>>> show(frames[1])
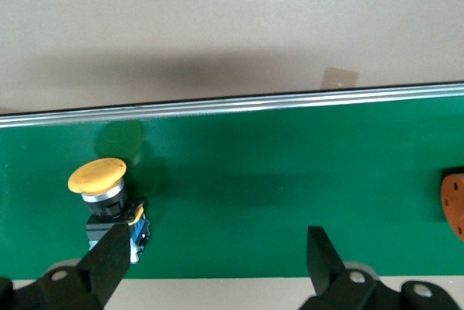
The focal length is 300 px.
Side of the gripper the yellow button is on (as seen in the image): left
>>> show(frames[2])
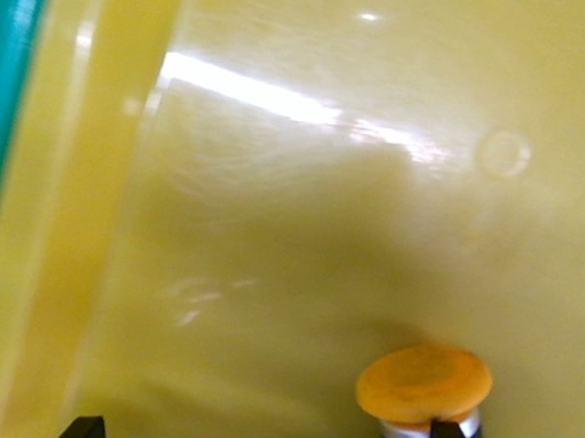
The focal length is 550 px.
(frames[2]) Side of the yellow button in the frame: right.
